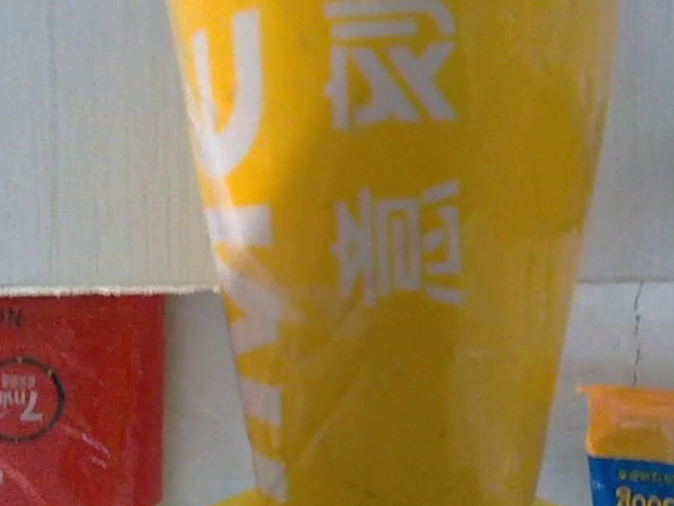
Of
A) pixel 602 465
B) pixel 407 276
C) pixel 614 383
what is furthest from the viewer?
pixel 614 383

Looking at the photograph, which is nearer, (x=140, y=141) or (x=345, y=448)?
(x=345, y=448)

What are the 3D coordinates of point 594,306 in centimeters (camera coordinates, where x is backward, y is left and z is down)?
(-17.6, -7.5, 1.6)

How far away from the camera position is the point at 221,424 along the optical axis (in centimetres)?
18.0

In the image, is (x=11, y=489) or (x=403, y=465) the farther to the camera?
(x=11, y=489)

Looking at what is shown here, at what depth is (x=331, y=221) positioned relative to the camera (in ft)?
0.178

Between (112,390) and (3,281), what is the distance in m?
0.053

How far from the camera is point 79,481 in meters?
0.157

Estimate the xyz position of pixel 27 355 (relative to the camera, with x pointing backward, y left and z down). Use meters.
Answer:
(-0.155, 0.076, 0.025)

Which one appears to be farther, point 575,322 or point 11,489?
point 575,322

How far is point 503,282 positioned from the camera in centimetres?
5.5

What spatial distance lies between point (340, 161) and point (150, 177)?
0.071 meters

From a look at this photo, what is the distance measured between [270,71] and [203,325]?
0.134 meters

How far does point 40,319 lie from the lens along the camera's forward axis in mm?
156

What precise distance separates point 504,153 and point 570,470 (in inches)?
5.98

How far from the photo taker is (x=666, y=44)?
0.112 meters

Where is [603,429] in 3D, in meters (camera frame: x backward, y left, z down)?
(-0.146, -0.065, 0.043)

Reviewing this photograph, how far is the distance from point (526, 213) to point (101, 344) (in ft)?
0.434

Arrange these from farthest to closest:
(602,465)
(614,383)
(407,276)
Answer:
(614,383), (602,465), (407,276)

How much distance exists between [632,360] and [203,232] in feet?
0.430

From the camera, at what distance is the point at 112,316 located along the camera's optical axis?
16.2 centimetres

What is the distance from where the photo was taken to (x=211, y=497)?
18.0 centimetres

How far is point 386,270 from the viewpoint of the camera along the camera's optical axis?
5.4 centimetres
